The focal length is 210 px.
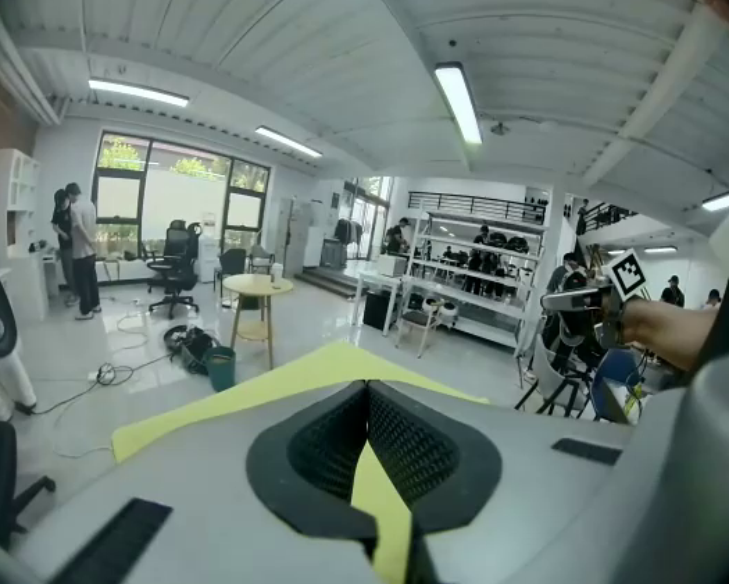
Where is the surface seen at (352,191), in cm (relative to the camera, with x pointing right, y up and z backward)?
(-44.7, 354.0, -701.9)

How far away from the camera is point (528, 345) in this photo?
346.0 cm

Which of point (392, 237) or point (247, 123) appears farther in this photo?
point (392, 237)

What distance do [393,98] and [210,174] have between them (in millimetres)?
4837

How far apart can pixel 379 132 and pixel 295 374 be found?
4404 mm

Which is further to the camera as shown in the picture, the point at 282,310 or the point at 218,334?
the point at 282,310

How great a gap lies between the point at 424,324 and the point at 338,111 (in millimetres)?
3741

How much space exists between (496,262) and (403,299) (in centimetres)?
239.6

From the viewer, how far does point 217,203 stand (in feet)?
15.64

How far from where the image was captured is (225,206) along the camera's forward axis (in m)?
4.97

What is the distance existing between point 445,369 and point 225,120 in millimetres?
6325

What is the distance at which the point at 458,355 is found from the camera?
3.27 meters

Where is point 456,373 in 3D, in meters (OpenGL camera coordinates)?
(1.264, -1.139, -2.736)

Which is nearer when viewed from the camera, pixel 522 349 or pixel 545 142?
pixel 545 142

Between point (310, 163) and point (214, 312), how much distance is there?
17.640ft

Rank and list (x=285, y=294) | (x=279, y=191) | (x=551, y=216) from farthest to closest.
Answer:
(x=279, y=191) > (x=285, y=294) > (x=551, y=216)

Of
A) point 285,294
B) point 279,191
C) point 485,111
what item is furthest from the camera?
point 279,191

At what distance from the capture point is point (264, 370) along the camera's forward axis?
213.3cm

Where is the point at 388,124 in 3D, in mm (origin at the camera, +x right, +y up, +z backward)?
(410, 2951, -3134)

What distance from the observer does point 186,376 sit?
1705mm

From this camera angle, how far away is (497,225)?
3808 mm

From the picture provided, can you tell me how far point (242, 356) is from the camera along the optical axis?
2.26 metres

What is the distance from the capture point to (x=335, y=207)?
7485mm
